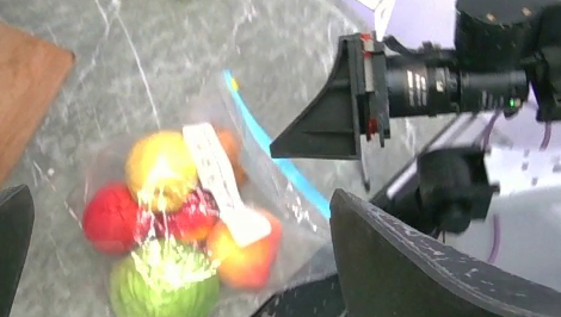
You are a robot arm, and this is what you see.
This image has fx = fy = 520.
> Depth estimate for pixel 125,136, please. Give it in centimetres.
Roughly 59.3 centimetres.
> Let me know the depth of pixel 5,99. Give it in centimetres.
Maybe 53.6 centimetres.
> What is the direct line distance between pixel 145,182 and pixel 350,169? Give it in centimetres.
33.8 centimetres
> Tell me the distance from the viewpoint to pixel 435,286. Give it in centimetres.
Looks like 8.8 centimetres.
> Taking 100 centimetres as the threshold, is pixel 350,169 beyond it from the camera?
no
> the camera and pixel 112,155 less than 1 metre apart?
yes
